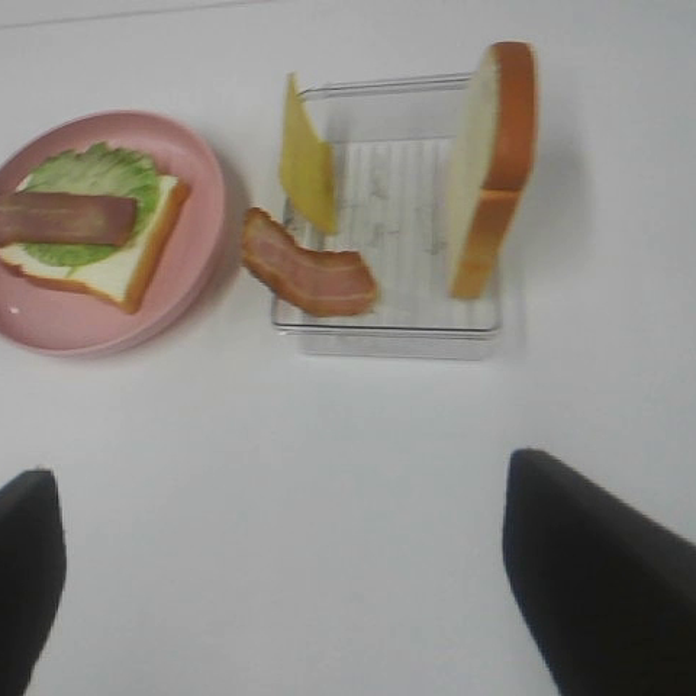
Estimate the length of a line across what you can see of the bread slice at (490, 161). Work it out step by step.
Actual span: about 14.7 cm
Endpoints: (462, 298), (516, 43)
Span in the image = sqrt((516 - 462)^2 + (298 - 43)^2) = 261 px
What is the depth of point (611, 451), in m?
0.400
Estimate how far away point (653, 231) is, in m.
0.453
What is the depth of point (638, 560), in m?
0.083
